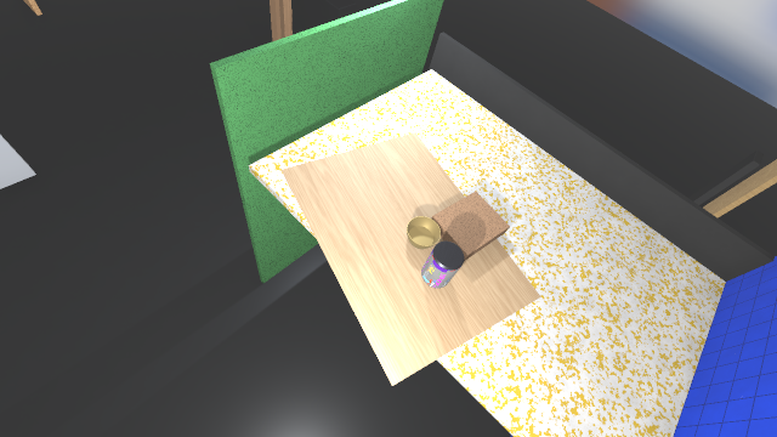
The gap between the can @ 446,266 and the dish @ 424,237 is 2.7cm.
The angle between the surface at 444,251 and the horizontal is 0 deg.
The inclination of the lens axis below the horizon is 55 deg.
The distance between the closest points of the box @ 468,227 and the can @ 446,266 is 5.0cm.
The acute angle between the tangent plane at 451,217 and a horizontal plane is 0 deg.
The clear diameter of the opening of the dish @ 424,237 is 8.7cm.
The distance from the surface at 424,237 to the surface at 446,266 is 17.1cm.
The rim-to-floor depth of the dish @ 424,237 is 3.2cm.
